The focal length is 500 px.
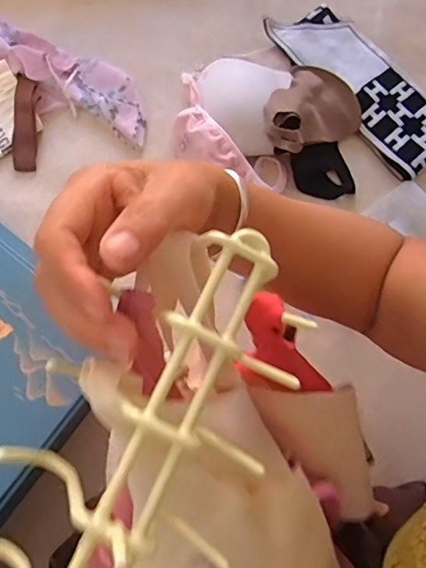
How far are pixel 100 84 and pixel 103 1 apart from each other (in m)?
0.154

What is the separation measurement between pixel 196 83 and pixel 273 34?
15.2 cm

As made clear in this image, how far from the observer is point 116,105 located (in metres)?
0.653

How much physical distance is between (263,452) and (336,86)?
529 millimetres

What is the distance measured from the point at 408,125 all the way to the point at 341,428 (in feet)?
1.575

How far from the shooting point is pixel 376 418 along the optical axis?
2.587ft

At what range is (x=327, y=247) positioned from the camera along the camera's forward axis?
355 mm

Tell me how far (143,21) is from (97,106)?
183 millimetres

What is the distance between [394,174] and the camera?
2.227 ft

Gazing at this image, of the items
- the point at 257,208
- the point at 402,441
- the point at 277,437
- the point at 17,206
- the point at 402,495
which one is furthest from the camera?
the point at 402,441

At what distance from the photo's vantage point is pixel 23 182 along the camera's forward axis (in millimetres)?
651

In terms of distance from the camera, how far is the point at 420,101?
27.45 inches

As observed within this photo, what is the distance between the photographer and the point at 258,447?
324 mm

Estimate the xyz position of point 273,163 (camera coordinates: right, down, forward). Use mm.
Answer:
(82, -166, 663)

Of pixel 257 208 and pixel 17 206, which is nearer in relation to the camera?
pixel 257 208

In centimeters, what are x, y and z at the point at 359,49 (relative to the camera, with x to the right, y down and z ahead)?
(22.1, -35.2, 70.3)

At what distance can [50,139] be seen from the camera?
26.08 inches

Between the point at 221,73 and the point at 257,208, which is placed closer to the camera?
the point at 257,208

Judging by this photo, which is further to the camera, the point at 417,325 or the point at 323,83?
the point at 323,83

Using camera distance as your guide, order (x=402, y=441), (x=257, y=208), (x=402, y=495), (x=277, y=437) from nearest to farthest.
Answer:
(x=257, y=208), (x=277, y=437), (x=402, y=495), (x=402, y=441)

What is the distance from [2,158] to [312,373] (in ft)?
1.645

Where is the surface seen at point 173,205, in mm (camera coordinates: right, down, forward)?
(-17, -35, 215)

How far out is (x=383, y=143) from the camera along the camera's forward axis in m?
0.678
